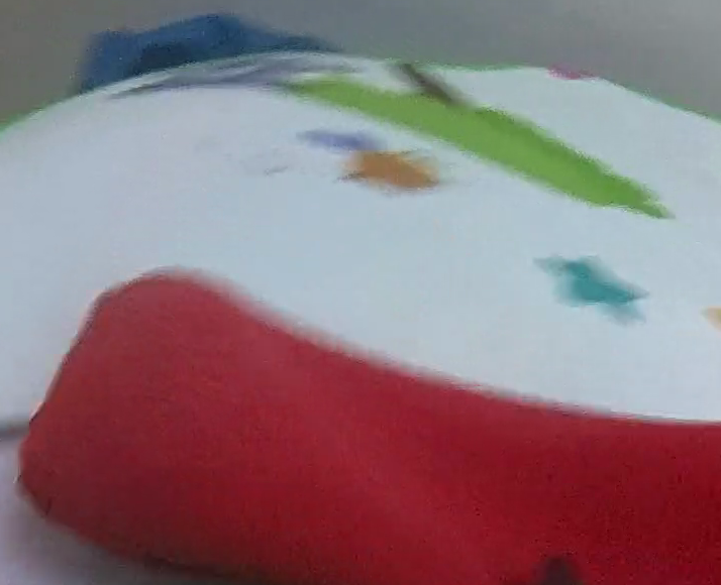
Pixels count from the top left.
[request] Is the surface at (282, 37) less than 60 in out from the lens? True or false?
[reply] true
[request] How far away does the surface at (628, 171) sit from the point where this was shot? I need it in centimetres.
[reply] 56
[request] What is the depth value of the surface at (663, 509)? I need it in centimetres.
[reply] 15
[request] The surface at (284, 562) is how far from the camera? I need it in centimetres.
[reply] 11
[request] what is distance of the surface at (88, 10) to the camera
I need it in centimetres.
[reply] 92
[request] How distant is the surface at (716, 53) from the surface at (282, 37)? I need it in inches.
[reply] 20
